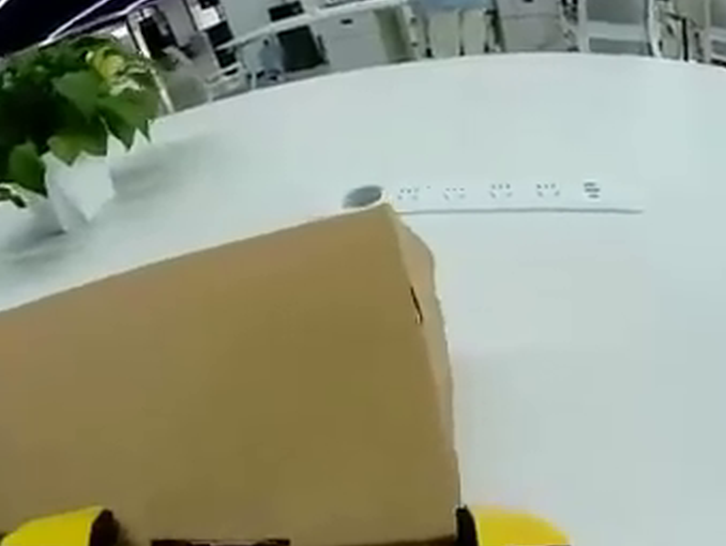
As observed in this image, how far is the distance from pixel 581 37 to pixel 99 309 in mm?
2373

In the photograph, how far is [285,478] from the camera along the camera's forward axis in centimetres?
10.5

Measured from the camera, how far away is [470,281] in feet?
0.972

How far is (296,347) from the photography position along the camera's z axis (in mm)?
140

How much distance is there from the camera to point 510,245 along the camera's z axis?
1.040ft

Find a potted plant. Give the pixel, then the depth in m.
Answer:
[54, 112], 0.453 m

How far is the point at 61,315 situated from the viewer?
0.184m

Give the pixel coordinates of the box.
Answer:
(215,390)

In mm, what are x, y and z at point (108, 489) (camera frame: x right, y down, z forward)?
(-75, 65, 109)

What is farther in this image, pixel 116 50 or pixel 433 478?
pixel 116 50

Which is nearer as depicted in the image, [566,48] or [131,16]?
[566,48]

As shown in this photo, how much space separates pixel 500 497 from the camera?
17.7 centimetres

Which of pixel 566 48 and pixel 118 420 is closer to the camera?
pixel 118 420

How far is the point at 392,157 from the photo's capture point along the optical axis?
0.480m

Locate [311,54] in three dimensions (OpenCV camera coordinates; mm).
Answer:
(-419, -2146, 4041)

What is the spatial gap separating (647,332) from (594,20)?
2215mm

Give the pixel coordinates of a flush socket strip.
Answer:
(493,198)

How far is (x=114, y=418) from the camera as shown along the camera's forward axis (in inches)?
5.10

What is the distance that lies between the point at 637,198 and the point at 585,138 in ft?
0.430

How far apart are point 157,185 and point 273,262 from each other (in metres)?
0.522
